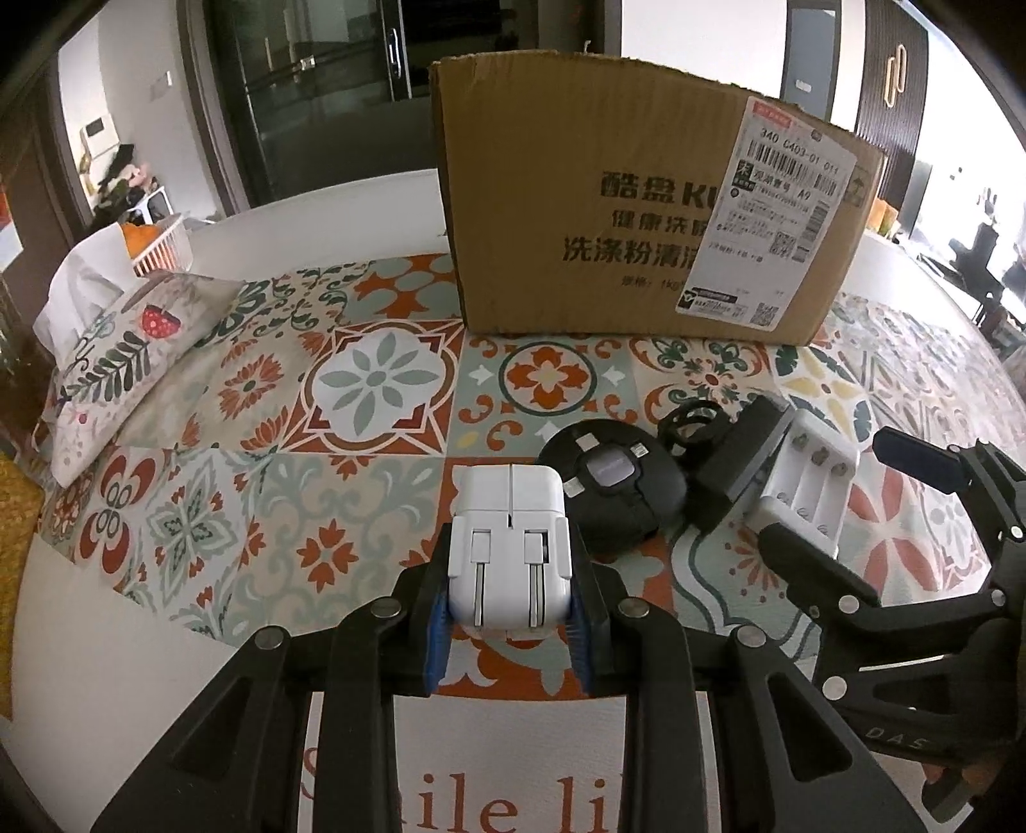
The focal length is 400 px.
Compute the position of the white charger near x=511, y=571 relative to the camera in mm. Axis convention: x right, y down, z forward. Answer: (1, 32, 88)
